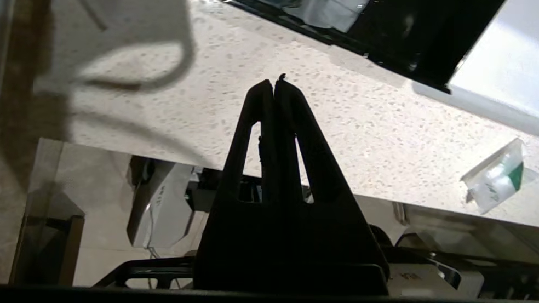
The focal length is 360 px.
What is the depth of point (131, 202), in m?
1.357
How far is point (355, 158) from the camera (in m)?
0.371
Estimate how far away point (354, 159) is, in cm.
37.2
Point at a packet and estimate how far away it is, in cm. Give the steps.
Pixel: (496, 179)
Edges: (465, 200), (523, 160)
Span in the image = sqrt((523 - 465)^2 + (200 - 160)^2) = 70 px
Real span: about 8.1 cm
Distance from the camera = focal length * real span / span in the image = 360 * 8.1 / 70 = 41.7 cm
